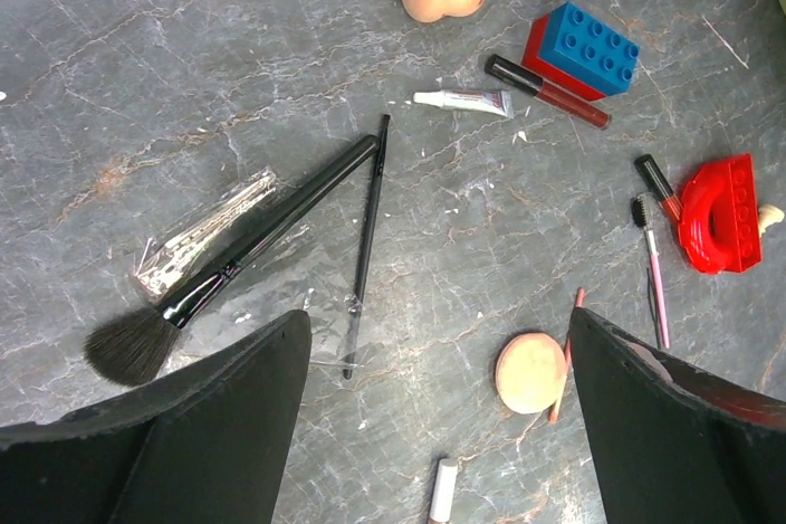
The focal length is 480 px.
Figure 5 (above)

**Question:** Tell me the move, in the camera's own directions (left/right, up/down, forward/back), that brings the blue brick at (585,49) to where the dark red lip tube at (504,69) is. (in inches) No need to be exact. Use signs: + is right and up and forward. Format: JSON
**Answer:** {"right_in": -2, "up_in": 0, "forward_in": 0}

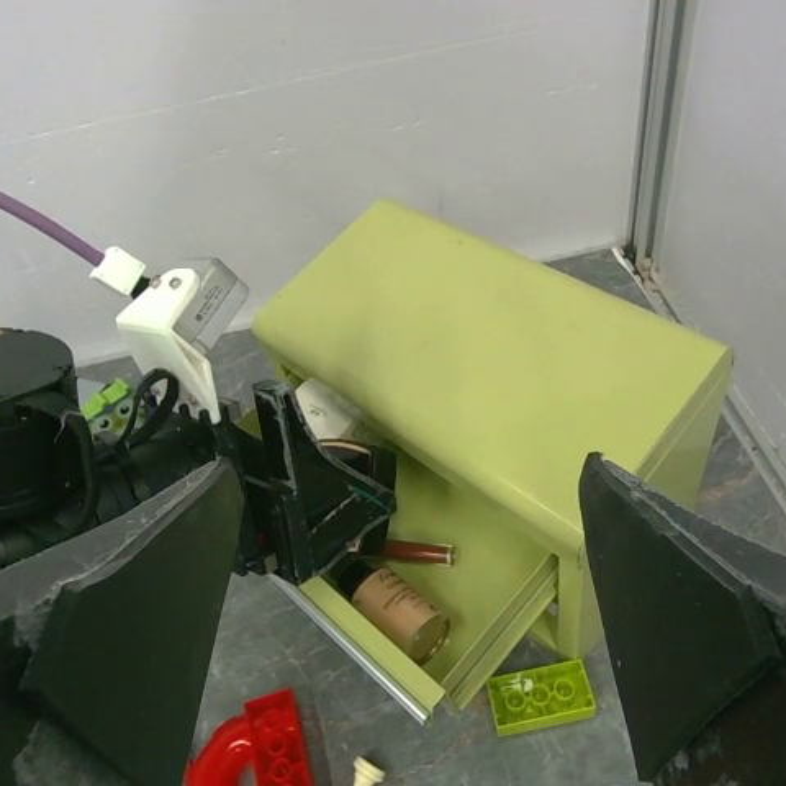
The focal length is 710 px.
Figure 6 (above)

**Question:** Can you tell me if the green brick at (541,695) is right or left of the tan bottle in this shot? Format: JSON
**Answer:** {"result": "right"}

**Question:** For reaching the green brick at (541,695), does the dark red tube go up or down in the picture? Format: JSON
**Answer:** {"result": "down"}

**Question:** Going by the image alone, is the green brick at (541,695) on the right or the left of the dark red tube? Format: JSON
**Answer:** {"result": "right"}

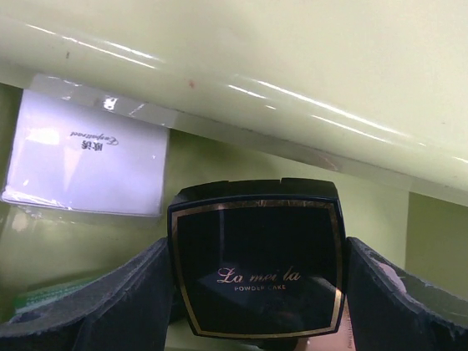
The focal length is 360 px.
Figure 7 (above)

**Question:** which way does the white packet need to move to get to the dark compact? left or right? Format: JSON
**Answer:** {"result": "right"}

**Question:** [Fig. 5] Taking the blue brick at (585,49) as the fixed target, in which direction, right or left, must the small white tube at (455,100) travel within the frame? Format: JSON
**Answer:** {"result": "right"}

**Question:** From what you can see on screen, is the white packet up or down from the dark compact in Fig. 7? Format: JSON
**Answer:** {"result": "up"}

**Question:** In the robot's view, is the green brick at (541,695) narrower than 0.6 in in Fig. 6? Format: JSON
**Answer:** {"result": false}

